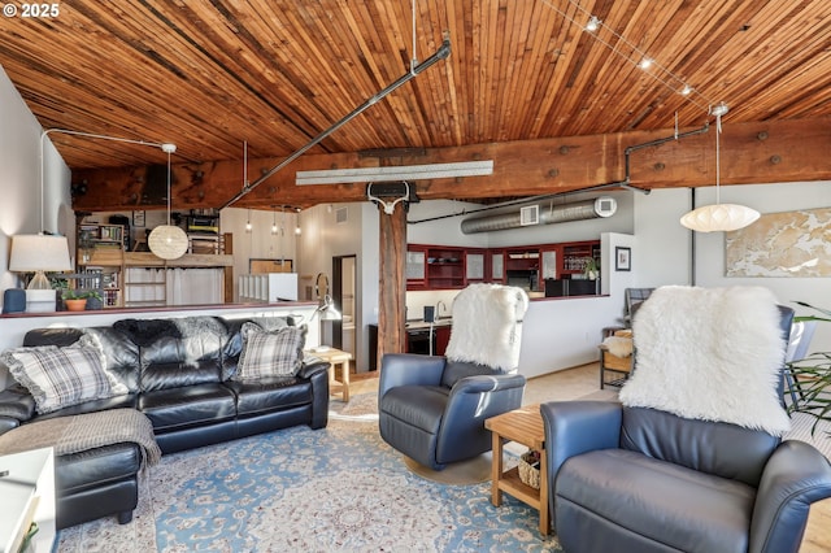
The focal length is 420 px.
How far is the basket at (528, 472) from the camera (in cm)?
240.8
